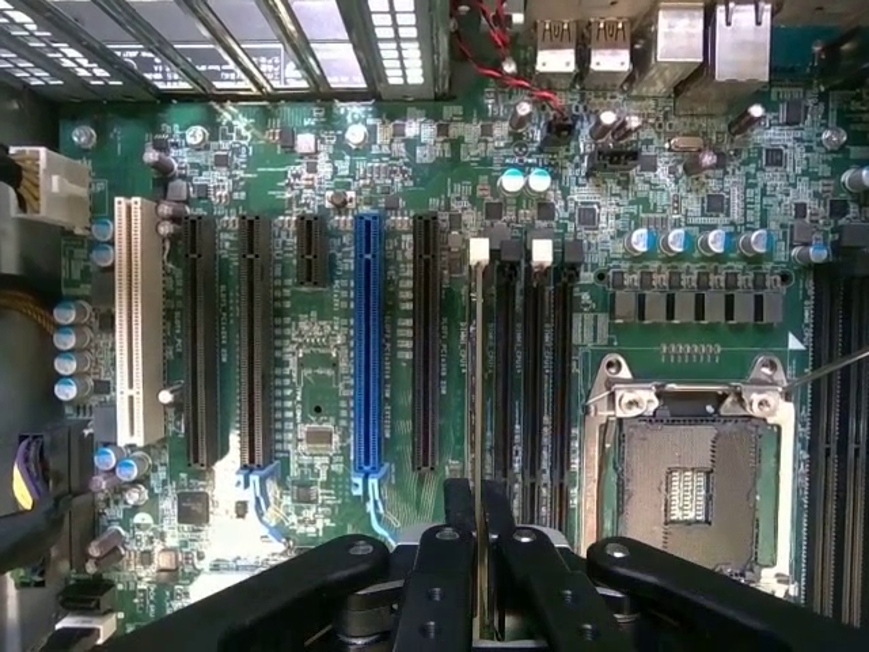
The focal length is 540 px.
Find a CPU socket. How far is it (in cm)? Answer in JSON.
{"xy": [693, 476], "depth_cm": 19.3}
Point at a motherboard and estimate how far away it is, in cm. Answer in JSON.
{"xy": [326, 203], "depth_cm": 19.4}
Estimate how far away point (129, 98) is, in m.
0.19
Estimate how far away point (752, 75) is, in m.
0.16
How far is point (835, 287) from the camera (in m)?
0.19
